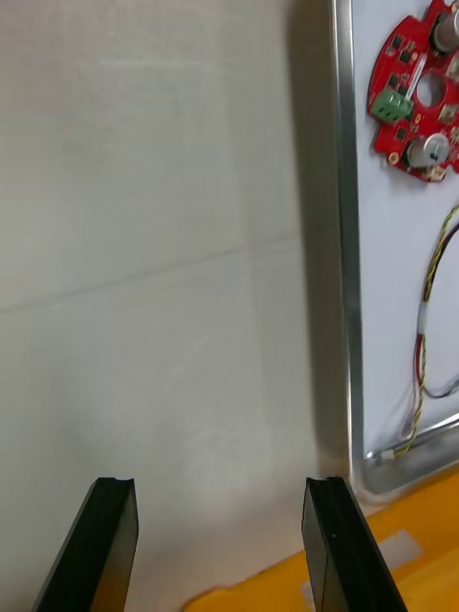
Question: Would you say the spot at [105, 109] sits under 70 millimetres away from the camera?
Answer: nope

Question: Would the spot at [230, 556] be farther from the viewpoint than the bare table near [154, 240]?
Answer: yep

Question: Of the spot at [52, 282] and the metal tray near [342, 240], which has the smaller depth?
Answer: Pretty sure it's the spot at [52, 282].

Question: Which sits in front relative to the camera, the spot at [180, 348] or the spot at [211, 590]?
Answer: the spot at [180, 348]

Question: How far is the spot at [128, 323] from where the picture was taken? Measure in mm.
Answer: Close to 196 millimetres.

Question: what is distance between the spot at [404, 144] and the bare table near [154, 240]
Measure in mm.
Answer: About 158 millimetres apart.

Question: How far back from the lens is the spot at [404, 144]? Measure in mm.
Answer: Depth: 222 millimetres.

